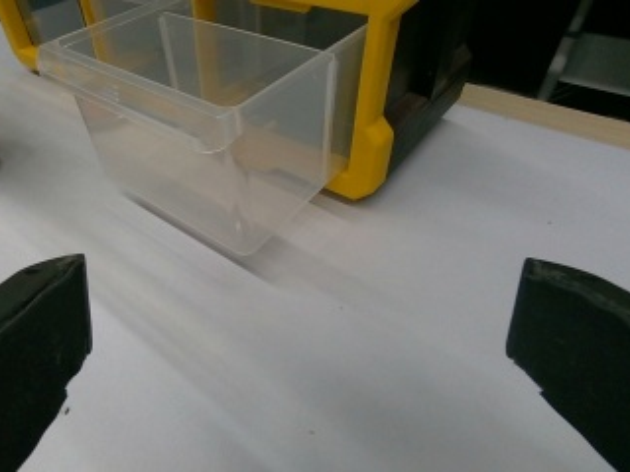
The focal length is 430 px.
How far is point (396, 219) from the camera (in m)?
0.258
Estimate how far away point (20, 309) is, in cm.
6.5
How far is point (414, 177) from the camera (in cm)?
28.6
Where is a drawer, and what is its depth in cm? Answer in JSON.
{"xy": [207, 118], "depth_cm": 15.0}
